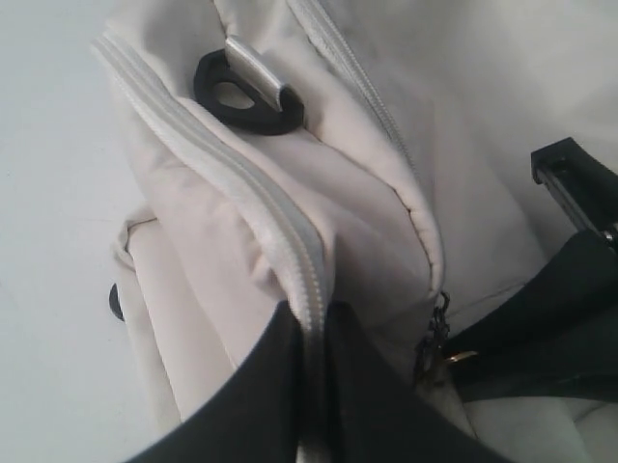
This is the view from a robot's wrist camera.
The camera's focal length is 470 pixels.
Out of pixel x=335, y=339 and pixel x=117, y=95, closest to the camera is pixel x=335, y=339.
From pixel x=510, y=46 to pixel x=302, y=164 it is 22.4 centimetres.
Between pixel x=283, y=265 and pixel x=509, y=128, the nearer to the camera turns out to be pixel x=283, y=265.
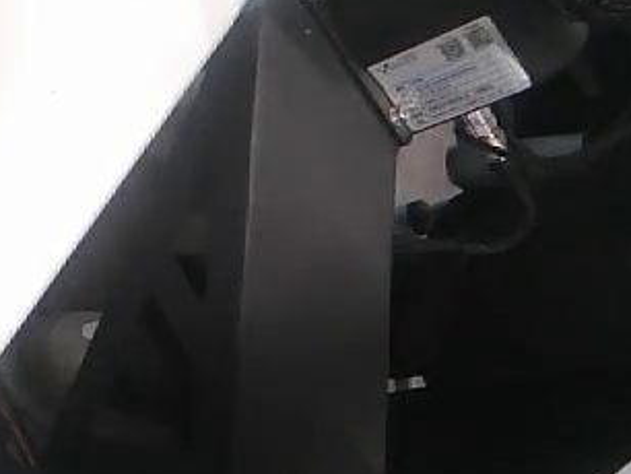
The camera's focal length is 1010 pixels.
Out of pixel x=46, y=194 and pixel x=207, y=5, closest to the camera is pixel x=46, y=194.
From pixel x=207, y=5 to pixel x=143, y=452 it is 16.8 centimetres.
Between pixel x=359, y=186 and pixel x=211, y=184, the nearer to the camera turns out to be pixel x=211, y=184.
